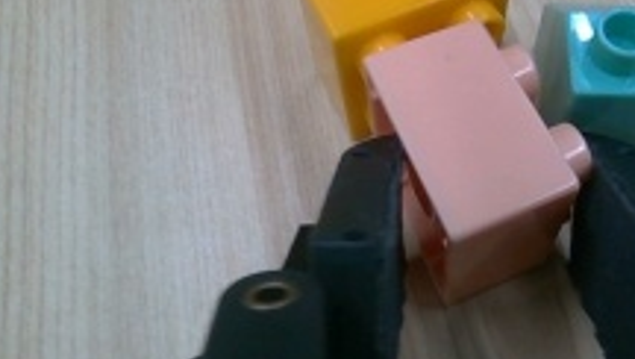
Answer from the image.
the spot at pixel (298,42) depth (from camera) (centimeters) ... 13.7
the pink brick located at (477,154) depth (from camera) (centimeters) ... 7.5
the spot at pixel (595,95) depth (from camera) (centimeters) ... 8.0
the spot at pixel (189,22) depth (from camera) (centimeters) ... 14.4
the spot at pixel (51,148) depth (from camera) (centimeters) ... 13.5
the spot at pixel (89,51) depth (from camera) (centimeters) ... 14.4
